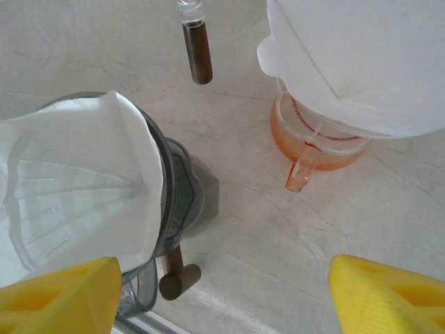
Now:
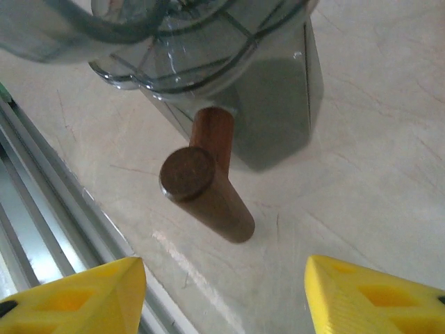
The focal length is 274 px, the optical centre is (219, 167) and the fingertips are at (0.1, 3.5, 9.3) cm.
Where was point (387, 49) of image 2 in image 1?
[247, 148]
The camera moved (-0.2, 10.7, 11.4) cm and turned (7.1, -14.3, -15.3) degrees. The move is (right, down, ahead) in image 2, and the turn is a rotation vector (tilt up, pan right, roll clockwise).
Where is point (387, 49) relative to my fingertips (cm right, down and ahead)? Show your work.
Same point in image 1: (247, 148)
Lens distortion: small
With the camera's turn undone = (247, 148) rotated by (-7.1, 14.3, 15.3) degrees = (318, 200)
Shift in y = 200 - 49 = 151 px
Pixels from centre = 200 - 167 = 33 px
Depth = (focal length * move down - pixels from centre * move ahead) / shift = (274 * 10.7 - 33 * 11.4) / 151 = (2931.8 - 376.2) / 151 = 2555.6 / 151 = 16.9 cm
Right of the camera ~ 10.5 cm
Down from the camera ~ -7.4 cm
From the fingertips = (right, down, depth) - fingertips = (10.5, -7.4, 16.9) - (0.1, 3.5, 9.3) = (10.4, -10.9, 7.6) cm
Between the fingers? no
